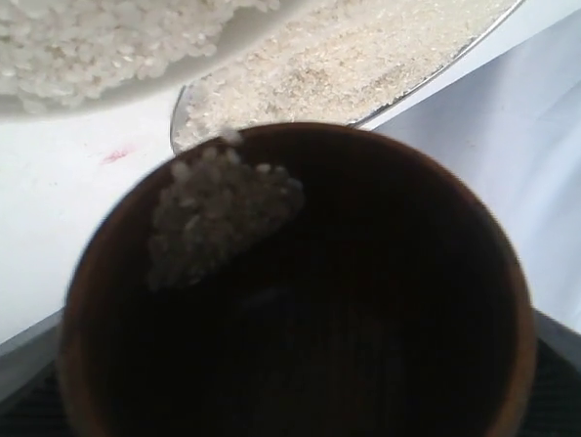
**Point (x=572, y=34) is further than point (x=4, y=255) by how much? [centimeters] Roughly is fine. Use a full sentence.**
Measured from the camera, point (x=572, y=34) sits behind point (x=4, y=255) by 40 centimeters.

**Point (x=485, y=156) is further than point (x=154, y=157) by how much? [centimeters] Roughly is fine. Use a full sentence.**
Measured from the camera, point (x=485, y=156) sits behind point (x=154, y=157) by 42 centimeters.

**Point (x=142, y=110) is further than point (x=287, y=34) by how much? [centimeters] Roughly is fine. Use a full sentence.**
Measured from the camera, point (x=142, y=110) sits behind point (x=287, y=34) by 7 centimeters.

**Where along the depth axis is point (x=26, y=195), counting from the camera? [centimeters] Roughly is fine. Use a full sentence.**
Point (x=26, y=195) appears at a camera distance of 28 centimeters.

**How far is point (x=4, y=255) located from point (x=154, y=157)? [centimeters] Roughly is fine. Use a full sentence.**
The distance from point (x=4, y=255) to point (x=154, y=157) is 14 centimeters.

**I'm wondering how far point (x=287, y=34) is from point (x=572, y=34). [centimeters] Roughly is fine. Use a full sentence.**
Point (x=572, y=34) and point (x=287, y=34) are 75 centimeters apart.

